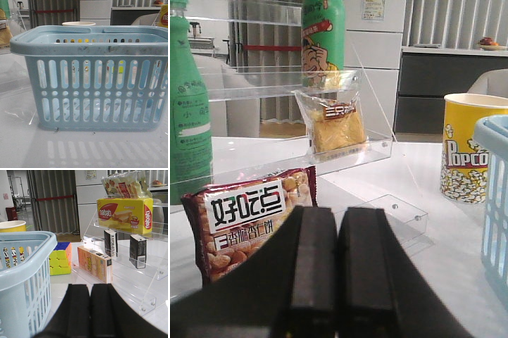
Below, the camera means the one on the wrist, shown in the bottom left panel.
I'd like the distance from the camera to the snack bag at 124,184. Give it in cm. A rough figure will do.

49

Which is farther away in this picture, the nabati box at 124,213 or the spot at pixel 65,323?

nabati box at 124,213

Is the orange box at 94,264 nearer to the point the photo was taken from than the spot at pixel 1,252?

no

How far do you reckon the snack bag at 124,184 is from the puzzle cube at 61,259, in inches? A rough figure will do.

12

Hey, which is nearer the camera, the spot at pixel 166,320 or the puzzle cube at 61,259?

spot at pixel 166,320

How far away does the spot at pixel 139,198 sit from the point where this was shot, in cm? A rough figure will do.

44

